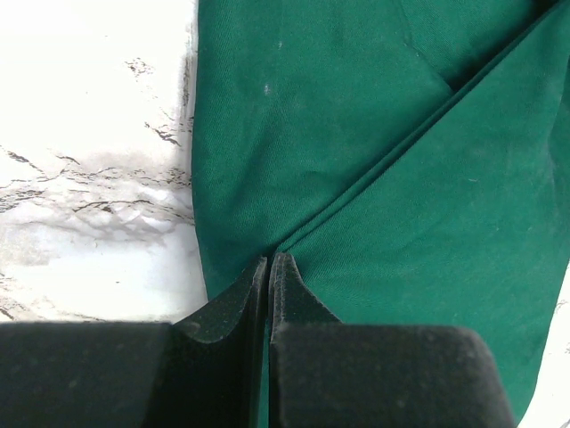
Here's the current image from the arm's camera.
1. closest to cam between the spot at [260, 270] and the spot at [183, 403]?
the spot at [183, 403]
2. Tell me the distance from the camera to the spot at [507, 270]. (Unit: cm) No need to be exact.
approx. 24 cm
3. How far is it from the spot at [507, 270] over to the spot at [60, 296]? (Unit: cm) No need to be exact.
approx. 27 cm
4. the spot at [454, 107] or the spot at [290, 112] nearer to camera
the spot at [290, 112]
